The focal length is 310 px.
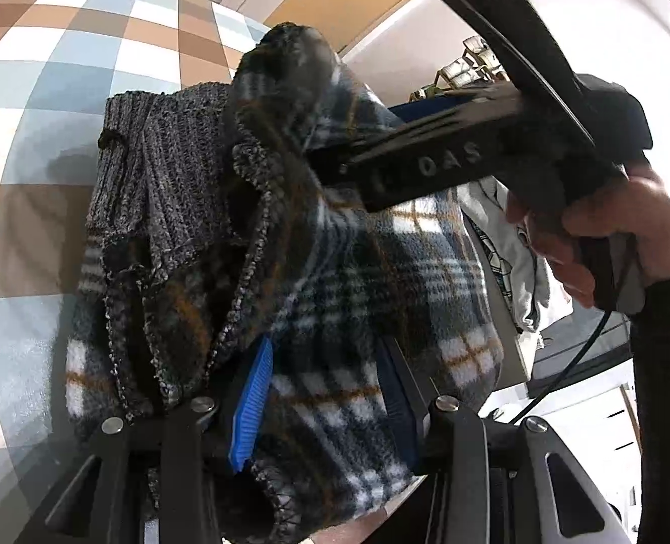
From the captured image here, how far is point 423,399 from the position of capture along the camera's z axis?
0.09 metres

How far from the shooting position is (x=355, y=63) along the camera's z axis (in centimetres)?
169.2

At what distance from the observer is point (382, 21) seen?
149.0 centimetres

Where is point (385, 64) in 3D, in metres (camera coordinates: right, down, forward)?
(0.318, -1.243, 1.575)

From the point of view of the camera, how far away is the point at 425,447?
73 mm

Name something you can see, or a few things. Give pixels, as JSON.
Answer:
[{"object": "plaid fleece garment", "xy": [372, 278]}]

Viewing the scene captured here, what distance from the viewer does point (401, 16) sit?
145.0 cm

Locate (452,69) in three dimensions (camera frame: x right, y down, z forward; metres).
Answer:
(0.555, -0.925, 1.156)

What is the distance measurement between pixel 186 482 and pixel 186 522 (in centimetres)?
1.1

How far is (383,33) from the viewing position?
60.99 inches

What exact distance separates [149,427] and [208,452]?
19mm

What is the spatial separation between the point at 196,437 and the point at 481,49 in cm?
164.0

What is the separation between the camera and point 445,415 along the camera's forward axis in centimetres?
7.9

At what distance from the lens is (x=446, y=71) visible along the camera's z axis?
117.4cm
